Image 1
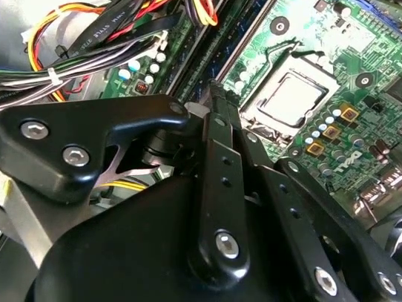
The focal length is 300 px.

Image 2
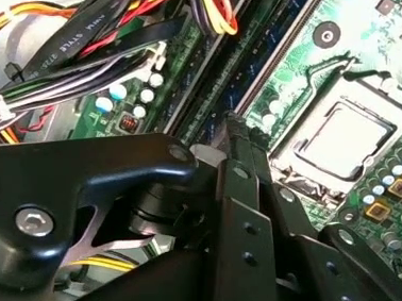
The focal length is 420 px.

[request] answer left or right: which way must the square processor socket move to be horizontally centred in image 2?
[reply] Left
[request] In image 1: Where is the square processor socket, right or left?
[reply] Right
